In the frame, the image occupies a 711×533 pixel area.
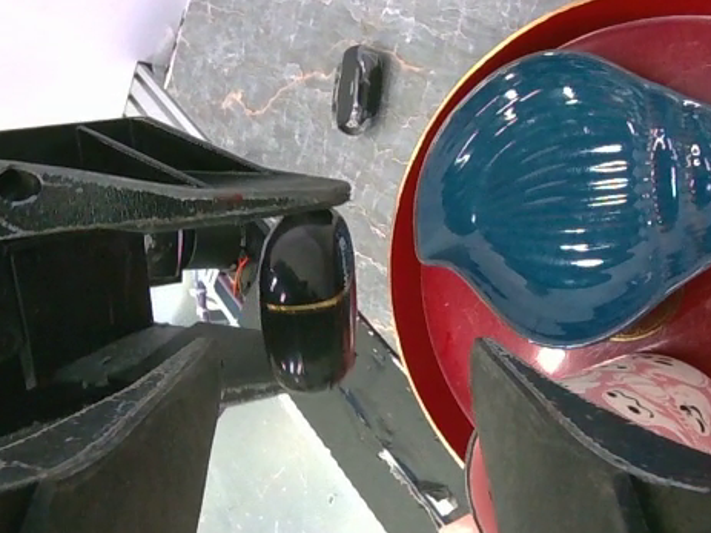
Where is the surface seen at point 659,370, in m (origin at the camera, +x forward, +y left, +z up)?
(0.282, -0.144, -0.049)

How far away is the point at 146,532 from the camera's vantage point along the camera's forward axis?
92mm

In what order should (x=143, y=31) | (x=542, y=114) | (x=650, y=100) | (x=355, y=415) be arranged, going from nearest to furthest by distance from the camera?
(x=650, y=100)
(x=542, y=114)
(x=355, y=415)
(x=143, y=31)

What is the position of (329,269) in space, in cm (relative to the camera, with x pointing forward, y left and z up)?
(14.2, 0.6, -0.1)

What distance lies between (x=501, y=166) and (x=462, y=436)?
177 millimetres

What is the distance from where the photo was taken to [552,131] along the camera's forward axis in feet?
1.076

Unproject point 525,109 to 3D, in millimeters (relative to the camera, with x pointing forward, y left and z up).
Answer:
(334, -95, 87)

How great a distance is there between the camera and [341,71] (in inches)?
17.98

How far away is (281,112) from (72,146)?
15.54 inches

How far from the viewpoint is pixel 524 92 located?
0.333m

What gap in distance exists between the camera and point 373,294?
1.552 ft

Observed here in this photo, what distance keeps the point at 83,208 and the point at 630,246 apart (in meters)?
0.261

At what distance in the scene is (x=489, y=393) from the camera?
0.414ft

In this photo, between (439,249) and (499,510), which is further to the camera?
(439,249)

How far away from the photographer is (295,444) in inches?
21.40

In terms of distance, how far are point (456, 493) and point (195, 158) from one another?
322 millimetres

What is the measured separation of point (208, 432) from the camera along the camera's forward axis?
0.432 ft

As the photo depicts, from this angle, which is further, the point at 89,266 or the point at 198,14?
the point at 198,14

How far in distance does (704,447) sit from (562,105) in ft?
0.593

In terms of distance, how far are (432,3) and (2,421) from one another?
382 millimetres

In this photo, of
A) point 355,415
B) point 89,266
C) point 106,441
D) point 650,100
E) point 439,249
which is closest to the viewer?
point 106,441

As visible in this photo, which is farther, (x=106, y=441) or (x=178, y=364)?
(x=178, y=364)

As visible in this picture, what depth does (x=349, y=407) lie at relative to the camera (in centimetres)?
49.2
